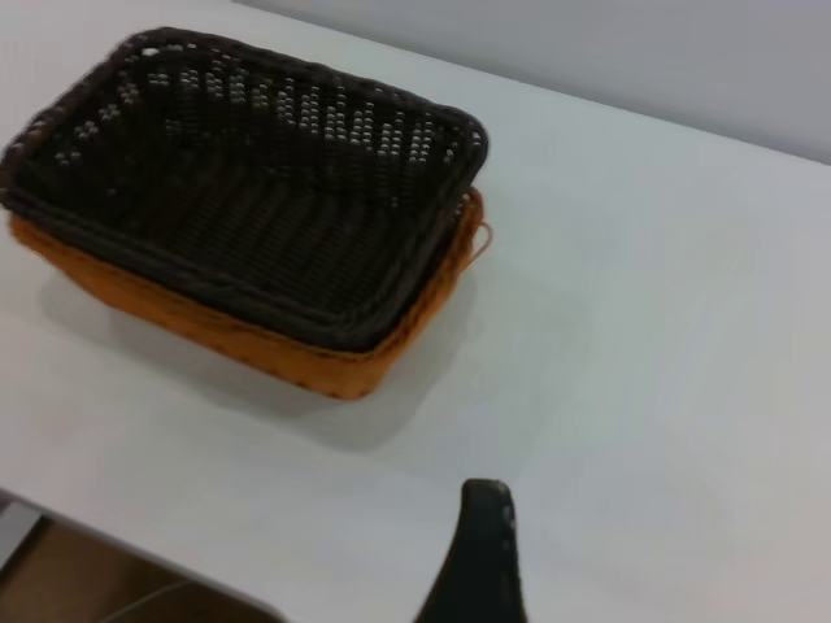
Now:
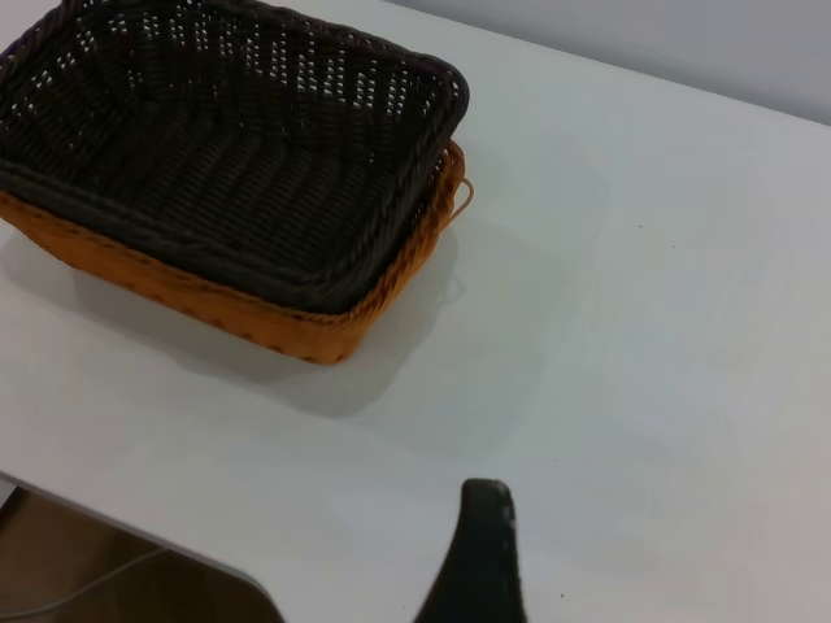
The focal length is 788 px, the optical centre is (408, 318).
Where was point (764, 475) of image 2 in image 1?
[778, 515]
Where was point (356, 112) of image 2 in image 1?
[381, 159]
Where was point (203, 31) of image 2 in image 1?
[238, 84]
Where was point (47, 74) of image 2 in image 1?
[90, 124]
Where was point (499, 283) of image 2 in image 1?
[517, 324]
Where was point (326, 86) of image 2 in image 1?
[353, 135]
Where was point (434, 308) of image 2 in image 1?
[454, 347]
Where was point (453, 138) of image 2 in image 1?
[474, 183]
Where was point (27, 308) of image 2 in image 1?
[67, 344]
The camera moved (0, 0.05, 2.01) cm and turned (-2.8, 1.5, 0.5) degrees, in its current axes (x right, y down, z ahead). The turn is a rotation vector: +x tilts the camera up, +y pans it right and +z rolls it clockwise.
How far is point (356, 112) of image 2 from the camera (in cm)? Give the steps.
In image 1: (381, 159)
Lens distortion: small
Corrected for the turn = (381, 159) rotated by (2.8, -1.5, -0.5) degrees = (358, 119)
Shift in y = 119 - 112 = 7 px, too small to triangulate
Depth by eye ≈ 57.6 cm
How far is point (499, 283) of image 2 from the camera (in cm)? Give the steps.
In image 1: (517, 324)
Lens distortion: small
Corrected for the turn = (517, 324) rotated by (2.8, -1.5, -0.5) degrees = (496, 285)
Shift in x = 496 - 499 = -3 px, too small to triangulate
Depth by eye ≈ 58.2 cm
